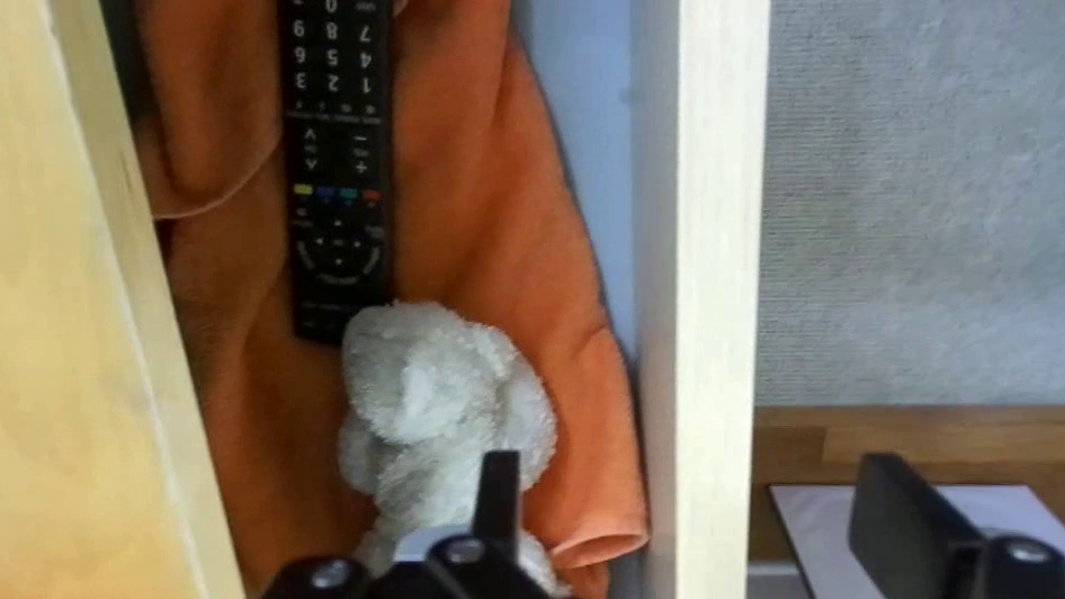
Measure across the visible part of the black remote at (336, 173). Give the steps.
True size: about 5.0 cm
Endpoints: (285, 173), (391, 173)
Size in pixels = 391 - 285 = 106 px
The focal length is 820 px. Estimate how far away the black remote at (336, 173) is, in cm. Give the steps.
Depth = focal length * true size / size in pixels = 820 * 5.0 / 106 = 38.7 cm
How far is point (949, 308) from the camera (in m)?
1.050
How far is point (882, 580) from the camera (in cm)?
15.2
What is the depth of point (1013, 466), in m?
1.082
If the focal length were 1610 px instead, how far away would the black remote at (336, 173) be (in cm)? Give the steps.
Depth = focal length * true size / size in pixels = 1610 * 5.0 / 106 = 75.9 cm
